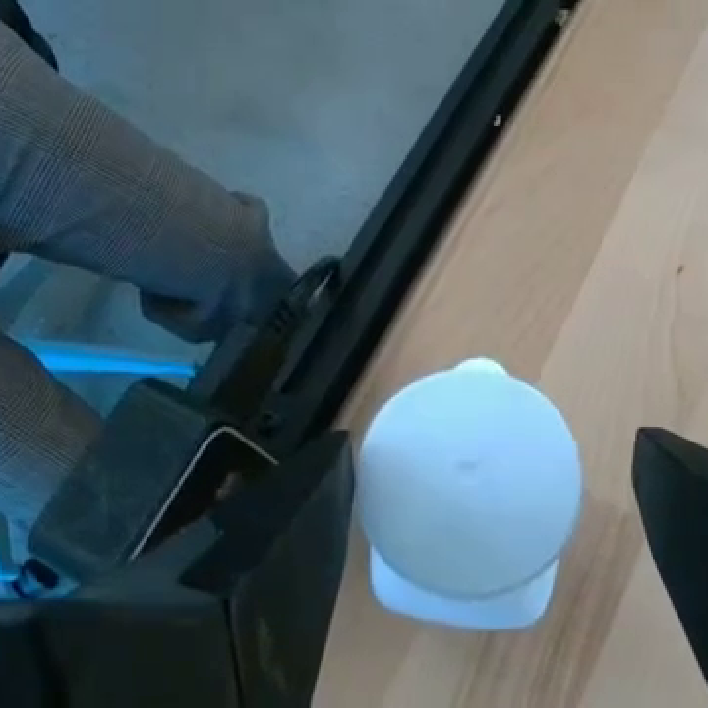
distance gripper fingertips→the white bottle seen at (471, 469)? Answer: Distance is 0.007 m.
